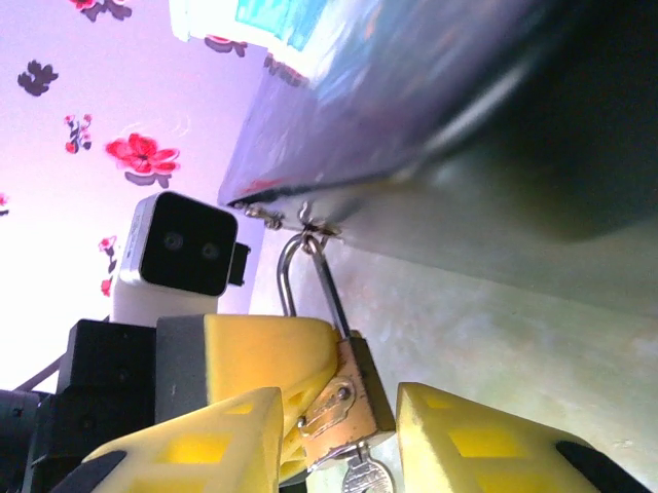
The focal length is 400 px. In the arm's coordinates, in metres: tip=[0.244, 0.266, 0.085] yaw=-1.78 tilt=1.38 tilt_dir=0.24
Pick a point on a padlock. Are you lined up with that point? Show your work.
Padlock: pixel (359, 383)
Going straight down, the gripper lands at: (370, 407)
Gap right in the image: about -0.002 m
Gap up in the image: about 0.006 m
Image right, in the arm's axes = (cos(yaw), sin(yaw)) = (cos(-1.78), sin(-1.78)) = (-0.208, -0.978)
Image up, in the arm's axes = (-sin(yaw), cos(yaw)) = (0.978, -0.208)
Move = gap right * image right + gap up * image up = -0.002 * (-0.208, -0.978) + 0.006 * (0.978, -0.208) = (0.006, 0.001) m
Target = tip + move = (0.244, 0.266) + (0.006, 0.001) = (0.250, 0.267) m
Length of the move = sqrt(0.006^2 + 0.001^2) = 0.006 m
Lined up (within 0.02 m)? 0.006 < 0.02, so yes
